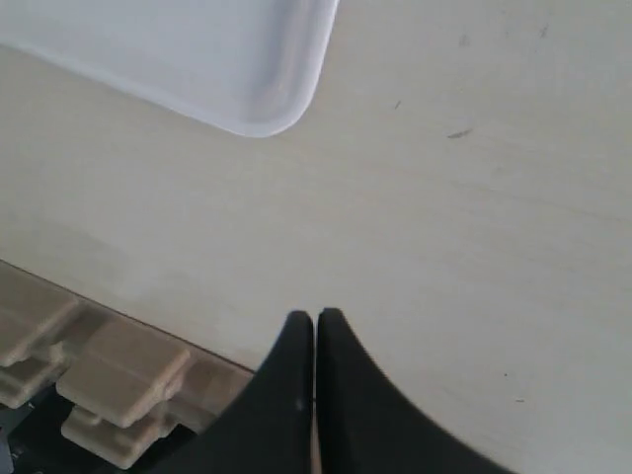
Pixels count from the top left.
Query: How far off is the point at column 597, row 34 from whoever took this picture?
Result: Approximately 16.6 cm.
Query: Guess how far the white tray at column 267, row 109 is from the lens.
Result: Roughly 21.5 cm from the viewpoint.
Query: In three-dimensional space, how far apart are the white tray at column 267, row 109 and the point at column 245, row 22?
Result: 3.7 cm or so.
Query: Say the depth of the point at column 276, row 116.
Result: About 21.3 cm.
